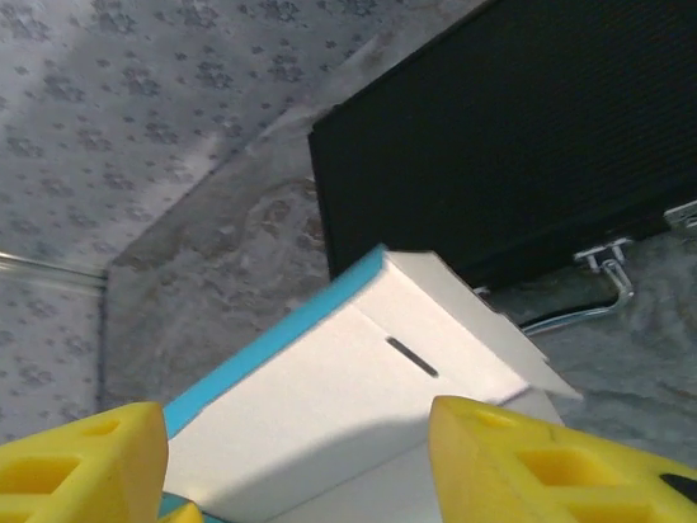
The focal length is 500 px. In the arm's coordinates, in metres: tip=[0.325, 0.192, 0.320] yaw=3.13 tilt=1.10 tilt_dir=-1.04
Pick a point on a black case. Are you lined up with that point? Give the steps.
Black case: at (528, 141)
Going straight down, the gripper lands at: (674, 440)
Error right in the picture: about -0.015 m
Error up in the picture: about 0.184 m
Picture right, in the arm's axes = (cos(yaw), sin(yaw)) = (cos(3.13), sin(3.13)) = (-1.000, 0.012)
Picture up, in the arm's axes = (-sin(yaw), cos(yaw)) = (-0.012, -1.000)
Move = error right * picture right + error up * picture up = -0.015 * (-1.000, 0.012) + 0.184 * (-0.012, -1.000) = (0.013, -0.184) m
Target = tip + move = (0.325, 0.192) + (0.013, -0.184) = (0.338, 0.008) m
Distance to move = sqrt(0.013^2 + (-0.184)^2) = 0.184 m
Lined up (within 0.02 m)? 0.184 >= 0.02, so no
